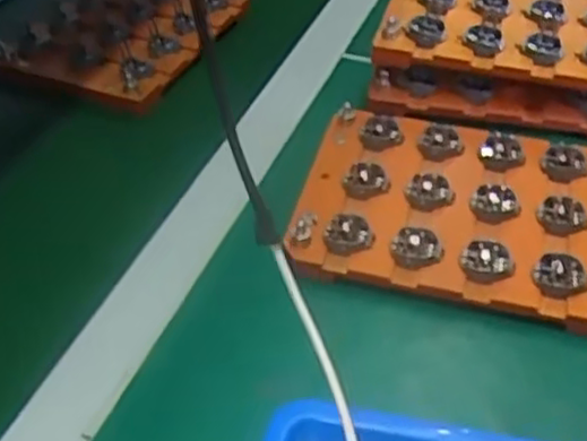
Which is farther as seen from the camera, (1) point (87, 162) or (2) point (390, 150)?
(1) point (87, 162)

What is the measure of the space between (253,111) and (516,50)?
0.640ft

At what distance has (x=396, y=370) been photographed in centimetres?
41.7

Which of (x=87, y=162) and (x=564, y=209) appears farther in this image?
(x=87, y=162)

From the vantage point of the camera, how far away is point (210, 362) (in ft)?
1.33

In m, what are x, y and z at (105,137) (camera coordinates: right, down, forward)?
(-0.141, -0.062, 0.582)

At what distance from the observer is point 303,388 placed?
1.290ft

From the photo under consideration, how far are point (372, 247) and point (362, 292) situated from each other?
2.7 cm

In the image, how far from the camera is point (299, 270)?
44.8cm

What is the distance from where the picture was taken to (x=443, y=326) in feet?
1.41

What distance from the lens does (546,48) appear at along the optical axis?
537mm

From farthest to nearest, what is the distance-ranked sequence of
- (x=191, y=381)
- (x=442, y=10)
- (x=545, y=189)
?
(x=442, y=10), (x=545, y=189), (x=191, y=381)

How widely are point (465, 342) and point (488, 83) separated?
0.701 feet

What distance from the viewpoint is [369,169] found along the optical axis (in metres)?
0.49

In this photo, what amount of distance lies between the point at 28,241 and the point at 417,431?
0.38m

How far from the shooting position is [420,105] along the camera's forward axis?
552 millimetres

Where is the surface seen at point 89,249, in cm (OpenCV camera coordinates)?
(-16.7, 2.4, 64.0)

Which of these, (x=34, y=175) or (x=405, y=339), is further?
(x=34, y=175)

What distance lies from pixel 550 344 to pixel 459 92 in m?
0.21

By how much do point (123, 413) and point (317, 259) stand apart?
0.444 ft

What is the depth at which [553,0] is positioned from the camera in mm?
577

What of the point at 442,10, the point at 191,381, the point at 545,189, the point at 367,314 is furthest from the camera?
the point at 442,10

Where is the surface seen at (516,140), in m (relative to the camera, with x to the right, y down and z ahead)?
(0.145, -0.052, 0.508)
